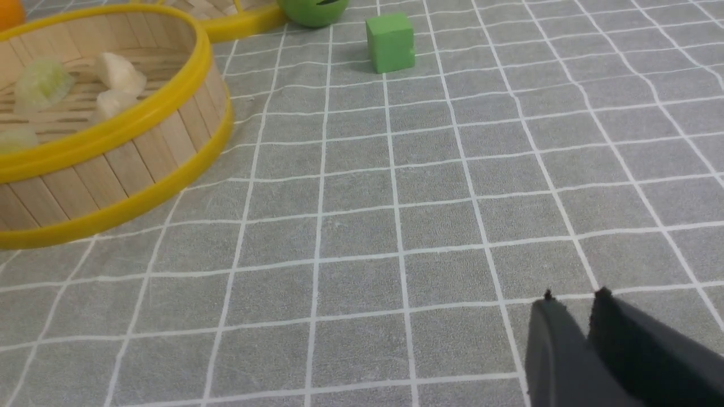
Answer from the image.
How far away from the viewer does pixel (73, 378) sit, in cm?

25.7 cm

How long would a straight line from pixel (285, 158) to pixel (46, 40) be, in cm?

23.8 cm

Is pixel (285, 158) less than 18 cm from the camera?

no

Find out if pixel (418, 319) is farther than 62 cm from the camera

no

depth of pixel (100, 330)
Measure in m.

0.277 m

